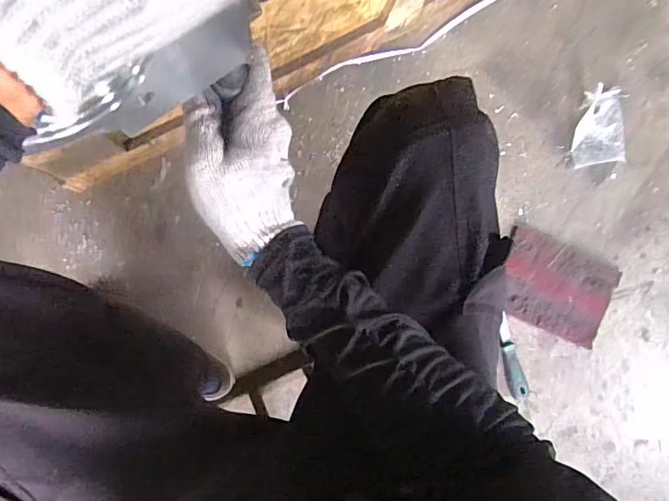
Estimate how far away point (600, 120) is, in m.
0.803
